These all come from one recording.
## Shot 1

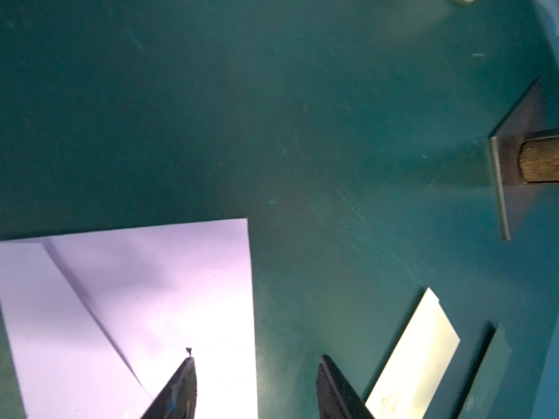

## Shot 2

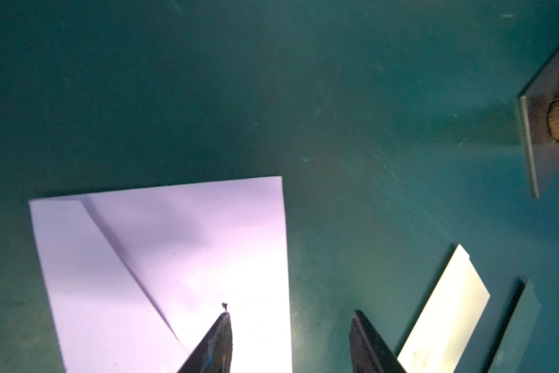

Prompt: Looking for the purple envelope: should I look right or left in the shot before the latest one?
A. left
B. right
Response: A.

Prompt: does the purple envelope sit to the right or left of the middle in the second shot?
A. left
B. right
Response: A.

